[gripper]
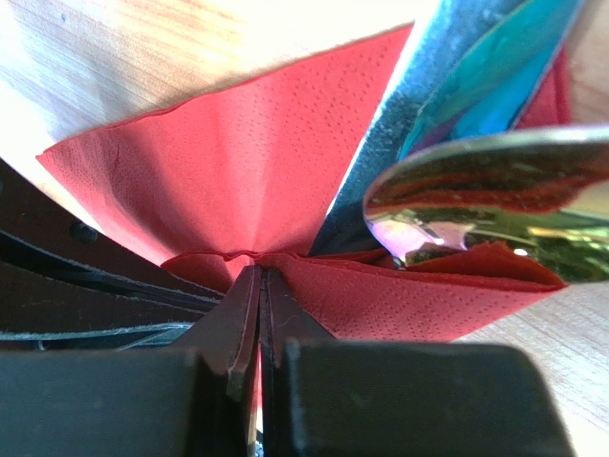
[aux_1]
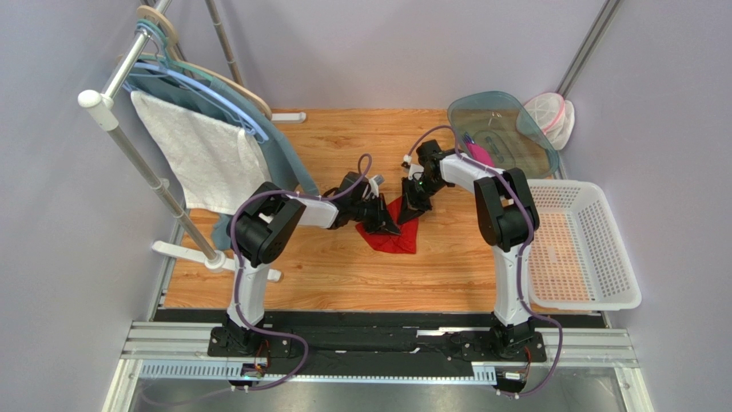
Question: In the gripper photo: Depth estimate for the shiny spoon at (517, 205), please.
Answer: It's about 8.1cm away.

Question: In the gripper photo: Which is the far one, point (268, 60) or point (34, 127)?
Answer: It would be point (34, 127).

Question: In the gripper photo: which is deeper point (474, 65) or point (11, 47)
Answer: Point (11, 47) is further.

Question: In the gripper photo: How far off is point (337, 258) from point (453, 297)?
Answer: Straight line: 3.3cm.

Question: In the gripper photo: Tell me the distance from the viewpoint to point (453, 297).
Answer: It's about 10.1cm away.

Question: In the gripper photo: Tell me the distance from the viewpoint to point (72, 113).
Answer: Approximately 15.6cm.

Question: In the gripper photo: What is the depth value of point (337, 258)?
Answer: About 12.0cm from the camera.

